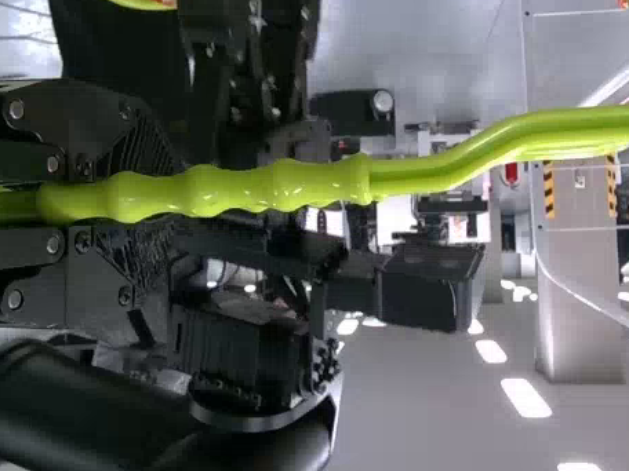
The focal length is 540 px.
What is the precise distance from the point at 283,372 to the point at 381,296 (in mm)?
81

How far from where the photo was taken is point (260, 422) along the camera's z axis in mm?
299

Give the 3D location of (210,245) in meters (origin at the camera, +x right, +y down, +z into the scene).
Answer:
(-0.053, 0.005, 0.286)

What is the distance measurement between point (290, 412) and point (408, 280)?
0.114 metres

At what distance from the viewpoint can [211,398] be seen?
31.6 centimetres

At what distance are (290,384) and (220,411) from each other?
0.043 m

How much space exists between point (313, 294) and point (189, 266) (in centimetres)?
9.4

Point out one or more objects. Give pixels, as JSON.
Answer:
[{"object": "basket handle", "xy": [277, 189]}]

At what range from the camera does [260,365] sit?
299mm

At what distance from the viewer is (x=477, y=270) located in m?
0.241

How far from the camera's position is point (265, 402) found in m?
0.306

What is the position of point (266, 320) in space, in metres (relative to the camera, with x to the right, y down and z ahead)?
(-0.025, 0.046, 0.301)

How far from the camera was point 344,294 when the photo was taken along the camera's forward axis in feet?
0.840

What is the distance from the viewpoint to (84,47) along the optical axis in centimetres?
121.2

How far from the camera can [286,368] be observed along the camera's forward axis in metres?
0.294
